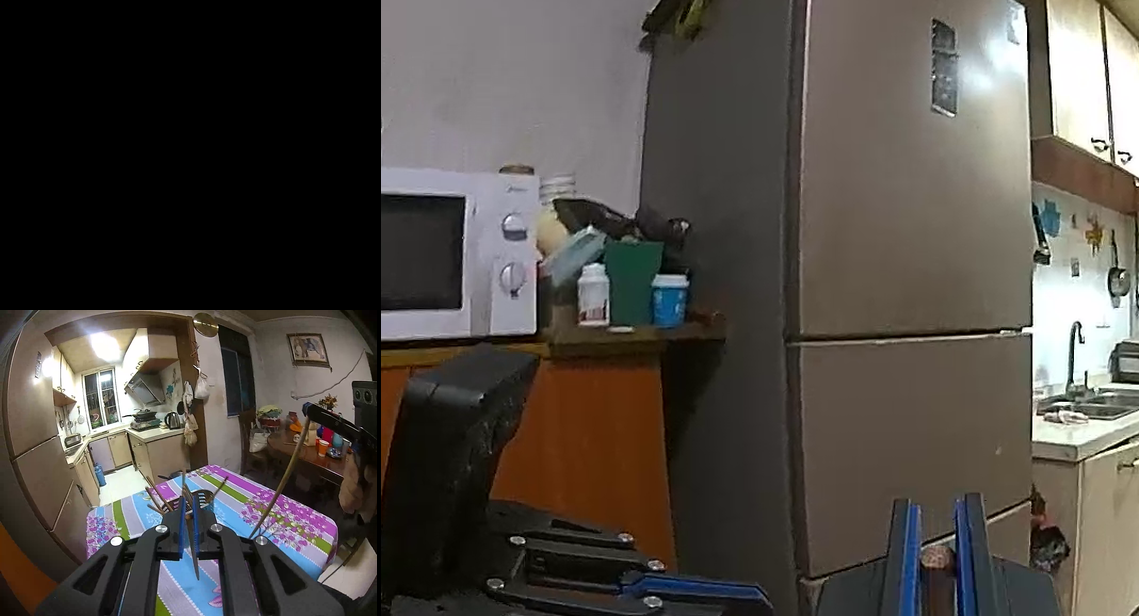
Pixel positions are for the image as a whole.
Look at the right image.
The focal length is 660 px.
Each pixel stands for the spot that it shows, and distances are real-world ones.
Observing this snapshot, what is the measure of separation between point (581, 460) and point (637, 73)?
2.817 ft

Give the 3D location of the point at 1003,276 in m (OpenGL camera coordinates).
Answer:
(0.437, 0.058, -1.133)

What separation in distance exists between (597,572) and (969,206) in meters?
0.969

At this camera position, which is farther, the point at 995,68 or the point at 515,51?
the point at 515,51

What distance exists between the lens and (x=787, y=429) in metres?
0.917

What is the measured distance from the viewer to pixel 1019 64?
1.173 metres

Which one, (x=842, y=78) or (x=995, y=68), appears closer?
(x=842, y=78)

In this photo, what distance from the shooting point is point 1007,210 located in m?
1.143

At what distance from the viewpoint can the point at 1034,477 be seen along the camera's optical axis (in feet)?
5.177

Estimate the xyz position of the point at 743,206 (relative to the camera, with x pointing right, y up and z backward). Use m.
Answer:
(-0.030, 0.156, -1.027)

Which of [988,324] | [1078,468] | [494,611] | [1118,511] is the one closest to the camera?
[494,611]

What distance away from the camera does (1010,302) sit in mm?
1142

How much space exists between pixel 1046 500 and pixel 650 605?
159.2 centimetres

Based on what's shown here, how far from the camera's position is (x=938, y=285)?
1033 mm

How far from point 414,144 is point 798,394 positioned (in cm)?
86.7

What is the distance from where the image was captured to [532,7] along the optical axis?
1.234 meters

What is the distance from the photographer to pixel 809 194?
89.7cm
